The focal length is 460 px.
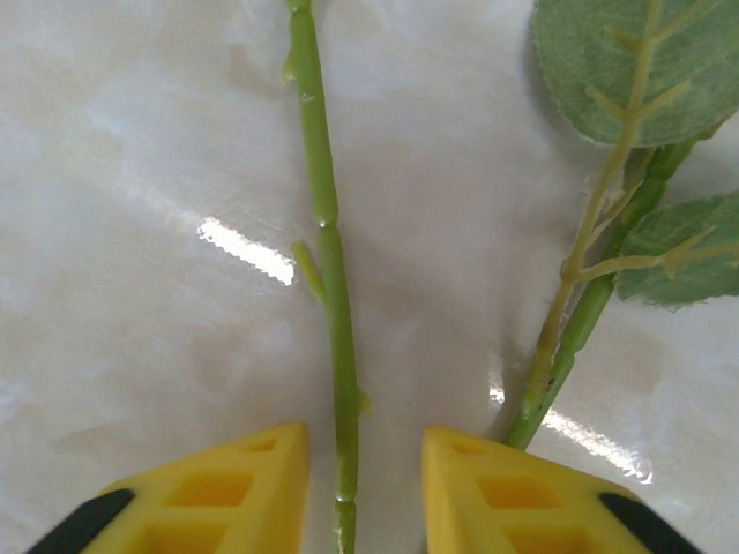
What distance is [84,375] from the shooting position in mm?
95

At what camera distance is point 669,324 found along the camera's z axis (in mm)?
97

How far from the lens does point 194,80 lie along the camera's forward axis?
8.8cm

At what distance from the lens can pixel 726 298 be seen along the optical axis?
0.097 meters

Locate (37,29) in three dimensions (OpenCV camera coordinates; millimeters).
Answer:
(-62, -48, 86)

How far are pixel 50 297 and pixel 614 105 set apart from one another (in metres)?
0.117

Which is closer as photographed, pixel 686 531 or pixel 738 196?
pixel 738 196

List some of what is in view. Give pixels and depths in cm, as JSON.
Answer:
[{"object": "knobbly green rose stem", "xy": [330, 289], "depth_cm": 9.2}, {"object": "glossy marbled counter", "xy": [127, 150], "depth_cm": 8.9}]

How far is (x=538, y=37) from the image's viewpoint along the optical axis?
3.32 inches

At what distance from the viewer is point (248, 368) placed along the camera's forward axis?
0.096m

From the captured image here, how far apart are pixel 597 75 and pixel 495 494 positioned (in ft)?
0.250

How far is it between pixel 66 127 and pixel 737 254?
5.18 inches

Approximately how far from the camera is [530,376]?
0.097m

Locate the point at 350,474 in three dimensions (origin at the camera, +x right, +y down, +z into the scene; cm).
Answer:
(-0.2, 4.2, 9.8)

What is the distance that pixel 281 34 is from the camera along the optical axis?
8.7 centimetres

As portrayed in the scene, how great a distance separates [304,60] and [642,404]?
10.2 cm
